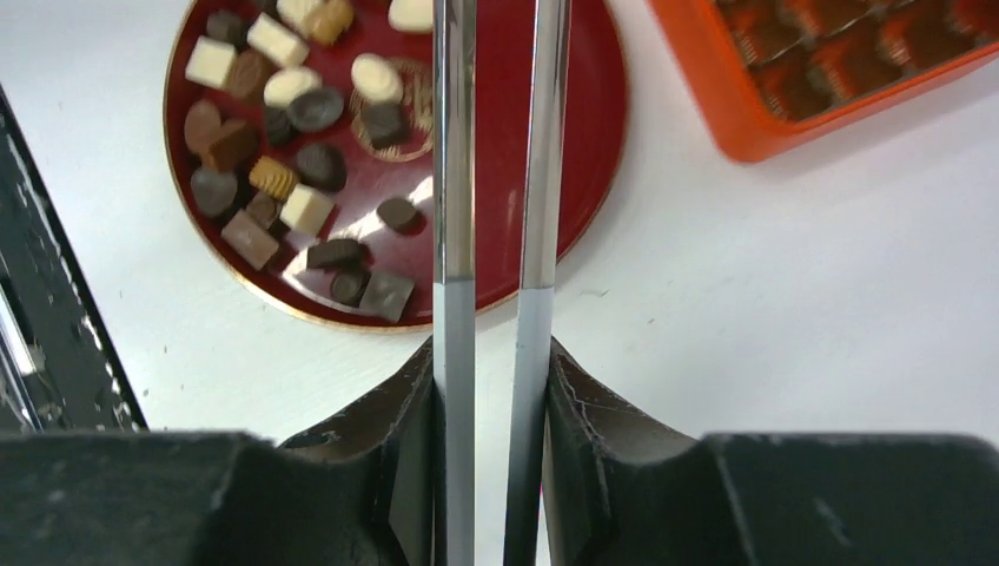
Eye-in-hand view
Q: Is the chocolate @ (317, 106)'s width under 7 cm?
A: Yep.
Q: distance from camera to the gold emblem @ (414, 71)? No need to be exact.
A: Around 34 cm.
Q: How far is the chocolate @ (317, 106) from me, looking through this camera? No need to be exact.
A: Around 33 cm.
